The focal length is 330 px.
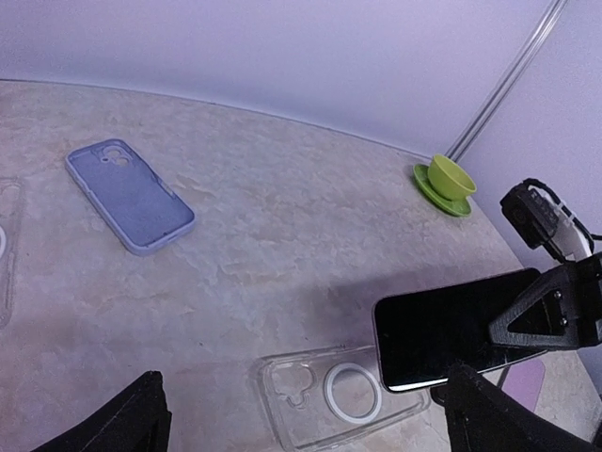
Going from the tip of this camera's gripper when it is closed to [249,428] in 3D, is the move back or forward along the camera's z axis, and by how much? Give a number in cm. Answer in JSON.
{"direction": "forward", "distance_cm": 10.3}

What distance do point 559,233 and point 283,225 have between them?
0.898 ft

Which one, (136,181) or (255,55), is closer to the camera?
(136,181)

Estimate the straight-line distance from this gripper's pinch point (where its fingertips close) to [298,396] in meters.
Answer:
0.157

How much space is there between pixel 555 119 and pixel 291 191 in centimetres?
67.6

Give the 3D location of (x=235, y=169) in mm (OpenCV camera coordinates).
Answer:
(-81, -68, 394)

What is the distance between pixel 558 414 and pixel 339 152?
0.557 metres

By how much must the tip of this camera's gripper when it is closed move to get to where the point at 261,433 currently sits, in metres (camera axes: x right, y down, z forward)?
(-0.030, 0.091, 0.103)

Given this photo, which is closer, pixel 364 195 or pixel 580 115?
pixel 364 195

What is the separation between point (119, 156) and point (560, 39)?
95.5 centimetres

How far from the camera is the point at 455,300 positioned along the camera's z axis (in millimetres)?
218

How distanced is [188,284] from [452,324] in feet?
0.674

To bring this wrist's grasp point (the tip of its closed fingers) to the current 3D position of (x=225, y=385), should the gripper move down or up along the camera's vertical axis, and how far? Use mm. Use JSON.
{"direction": "down", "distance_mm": 62}

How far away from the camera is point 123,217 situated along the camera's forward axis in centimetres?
26.8

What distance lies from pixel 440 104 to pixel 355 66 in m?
0.272

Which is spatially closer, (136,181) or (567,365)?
(136,181)

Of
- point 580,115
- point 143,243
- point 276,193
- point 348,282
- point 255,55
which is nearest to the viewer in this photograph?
point 143,243

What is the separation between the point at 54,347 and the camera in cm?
17.0

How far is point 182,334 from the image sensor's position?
0.226m

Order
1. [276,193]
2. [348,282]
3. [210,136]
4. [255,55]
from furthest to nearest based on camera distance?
[255,55] → [210,136] → [276,193] → [348,282]

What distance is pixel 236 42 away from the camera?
18.09 inches

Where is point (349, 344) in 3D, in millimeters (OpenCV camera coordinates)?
(43, 106, 286)

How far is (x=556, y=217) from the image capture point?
21.7cm

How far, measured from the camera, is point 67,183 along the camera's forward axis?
0.871 ft

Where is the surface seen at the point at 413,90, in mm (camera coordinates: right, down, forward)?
(240, -292, 650)

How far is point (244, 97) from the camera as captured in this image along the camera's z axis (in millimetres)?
542

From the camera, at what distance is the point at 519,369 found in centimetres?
35.3
